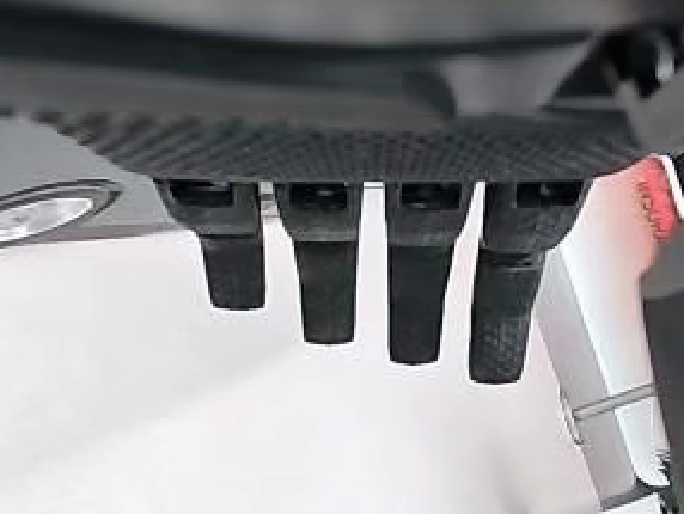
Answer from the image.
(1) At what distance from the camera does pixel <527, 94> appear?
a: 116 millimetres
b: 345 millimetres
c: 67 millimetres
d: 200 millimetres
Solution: c
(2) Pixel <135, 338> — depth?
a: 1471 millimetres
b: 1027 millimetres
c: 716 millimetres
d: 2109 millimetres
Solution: b
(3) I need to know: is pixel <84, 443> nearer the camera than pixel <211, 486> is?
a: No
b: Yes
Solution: b
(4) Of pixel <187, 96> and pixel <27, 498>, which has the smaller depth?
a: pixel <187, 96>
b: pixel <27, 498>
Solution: a
